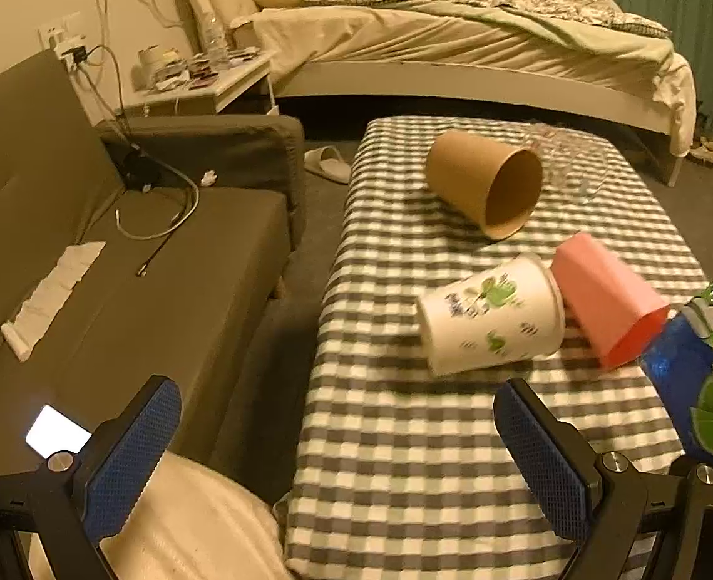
Estimate depth: the white printed cup seen at (492,322). (in m) Return JSON. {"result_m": 0.214}
Roughly how far is the white printed cup seen at (492,322) from the point at (318,579) in the actual scene? (in m) Return JSON. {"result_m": 0.176}
The point at (150,396) vs the point at (602,516): is the first one nearer the camera? Return JSON. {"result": false}
If I'm looking through this camera, how far away is the point at (144,312)? (in m) Return JSON. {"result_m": 0.574}
The point at (545,62) and the point at (144,312): distance? (in m) Return JSON. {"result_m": 1.493}
How much more distant from the viewpoint is the point at (545,62) than the point at (91,10)? (in m) Return JSON. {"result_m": 0.435}
which is deeper the point at (318,579) or the point at (632,244)
Return JSON. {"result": "point at (632,244)"}
